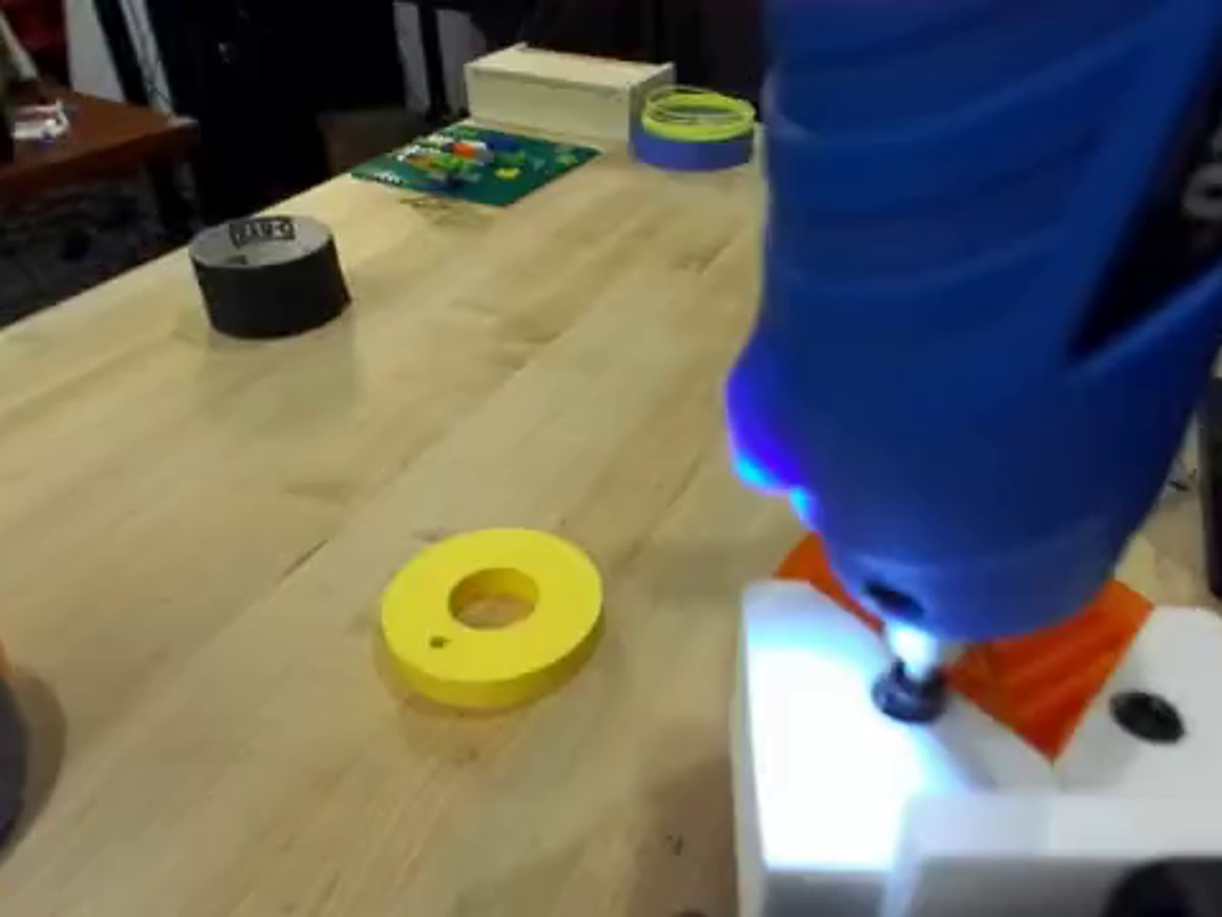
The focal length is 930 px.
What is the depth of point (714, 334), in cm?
60.7
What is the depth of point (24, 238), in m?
2.958
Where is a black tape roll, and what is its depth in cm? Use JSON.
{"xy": [271, 271], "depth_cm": 56.8}
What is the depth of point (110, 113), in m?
1.330
